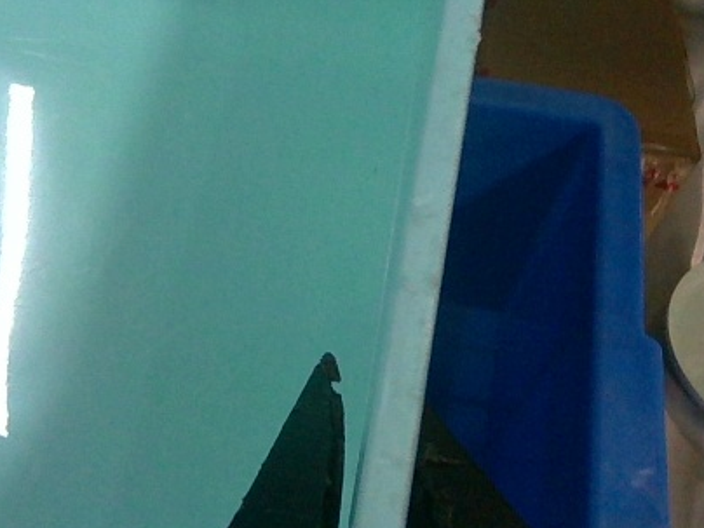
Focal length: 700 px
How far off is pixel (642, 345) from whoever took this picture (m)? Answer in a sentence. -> In camera coordinates, pixel (642, 345) has a depth of 0.25 metres.
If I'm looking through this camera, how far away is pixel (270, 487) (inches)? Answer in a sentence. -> The camera sees pixel (270, 487) at a depth of 3 inches.
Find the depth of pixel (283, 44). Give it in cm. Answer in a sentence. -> In this image, the depth of pixel (283, 44) is roughly 17 centimetres.
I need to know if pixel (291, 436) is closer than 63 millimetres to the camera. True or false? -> False
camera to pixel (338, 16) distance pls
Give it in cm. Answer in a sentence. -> Pixel (338, 16) has a depth from the camera of 17 centimetres.
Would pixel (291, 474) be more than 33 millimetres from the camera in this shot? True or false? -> True
